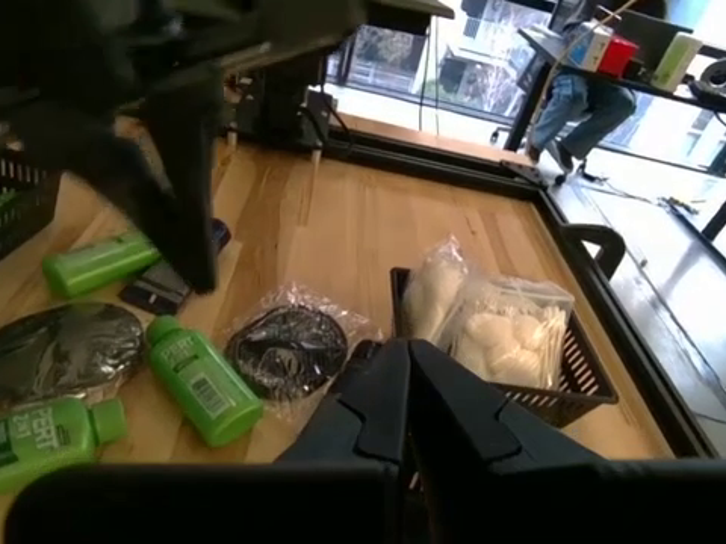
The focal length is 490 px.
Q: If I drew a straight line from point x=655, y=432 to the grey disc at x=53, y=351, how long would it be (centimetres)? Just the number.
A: 44.4
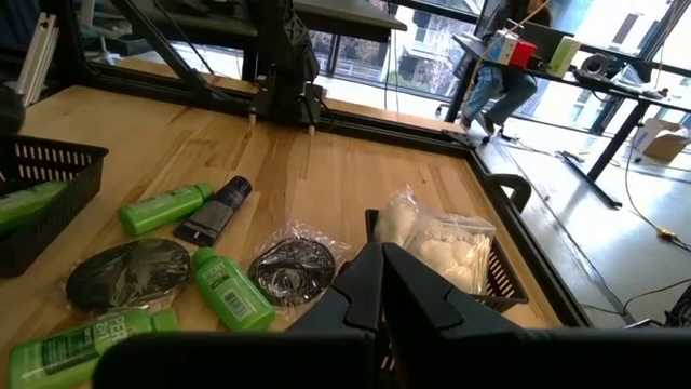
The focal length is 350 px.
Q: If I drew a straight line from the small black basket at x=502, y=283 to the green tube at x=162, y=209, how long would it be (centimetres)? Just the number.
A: 36.8
